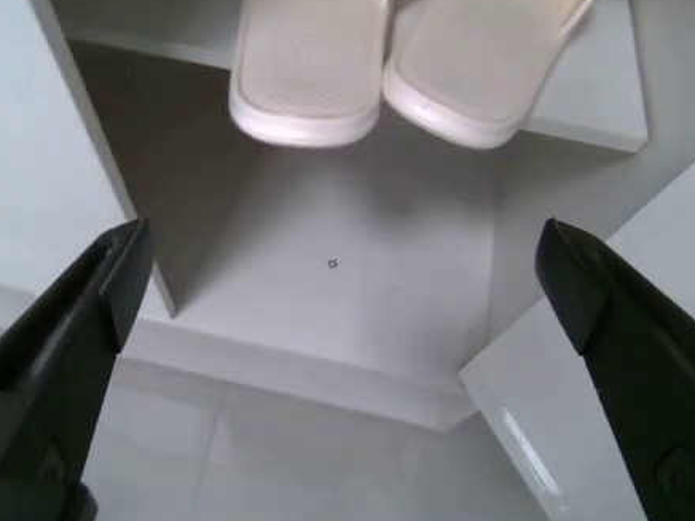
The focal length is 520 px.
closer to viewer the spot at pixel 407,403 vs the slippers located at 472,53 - The slippers located at 472,53
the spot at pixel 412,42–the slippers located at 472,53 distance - 3.2 centimeters
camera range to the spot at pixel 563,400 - 33.1 centimeters
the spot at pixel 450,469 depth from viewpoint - 56.8 centimeters
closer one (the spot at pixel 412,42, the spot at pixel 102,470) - The spot at pixel 412,42
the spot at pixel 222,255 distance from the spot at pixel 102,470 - 26.8 centimeters
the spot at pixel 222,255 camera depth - 47.5 centimeters
